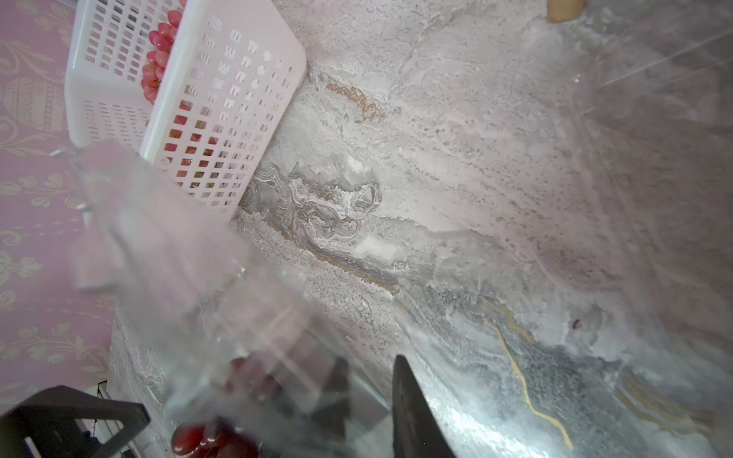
Could you tell me how far apart pixel x=391, y=299 and pixel x=628, y=328 really are?
1. 228 mm
2. 119 mm

2

Distance of pixel x=533, y=285 from the lens?
1. 23 mm
2. 75 mm
3. 42 mm
4. 136 mm

4

Estimate the true distance between pixel x=622, y=226 and pixel x=294, y=75.
1. 465 mm
2. 129 mm
3. 245 mm
4. 884 mm

3

What distance separates pixel x=622, y=226 from the camera?
1. 204 mm
2. 352 mm
3. 118 mm

3

What is the depth value of pixel x=213, y=174?
1. 150 mm
2. 230 mm

2

Which of pixel x=176, y=110 and pixel x=628, y=328 is the camera farther from?
1. pixel x=176, y=110
2. pixel x=628, y=328

1

What's the camera depth reading for pixel x=391, y=299?
1. 83 mm
2. 180 mm

2

What depth would a depth sensor at the camera report for pixel x=294, y=75?
1. 227 mm
2. 323 mm

1

